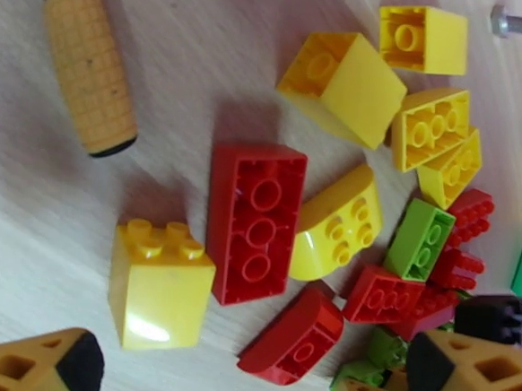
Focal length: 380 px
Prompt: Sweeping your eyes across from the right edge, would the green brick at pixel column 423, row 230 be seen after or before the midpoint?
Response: Before.

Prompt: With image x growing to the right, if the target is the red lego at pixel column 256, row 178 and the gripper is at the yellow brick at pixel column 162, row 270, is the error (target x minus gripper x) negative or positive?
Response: Positive.

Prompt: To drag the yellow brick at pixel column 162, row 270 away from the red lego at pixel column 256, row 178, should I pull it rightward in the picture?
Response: No.

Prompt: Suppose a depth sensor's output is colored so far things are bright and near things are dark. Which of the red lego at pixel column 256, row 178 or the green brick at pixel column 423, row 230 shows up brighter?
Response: The green brick.

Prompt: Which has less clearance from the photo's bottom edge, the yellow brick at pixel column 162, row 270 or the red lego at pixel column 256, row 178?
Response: The yellow brick.

